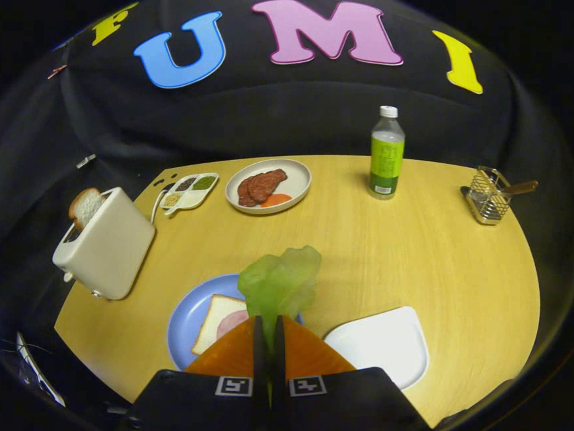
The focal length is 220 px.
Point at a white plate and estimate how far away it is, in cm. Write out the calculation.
Pixel: (294, 186)
Edges: (225, 196), (311, 177)
Size in pixels = sqrt((311 - 225)**2 + (196 - 177)**2) = 88 px
True size ~ 20.9 cm
Depth = focal length * true size / size in pixels = 220 * 20.9 / 88 = 52.2 cm
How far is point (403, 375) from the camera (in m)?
0.186
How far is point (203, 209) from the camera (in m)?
0.509
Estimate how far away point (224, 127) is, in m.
0.595
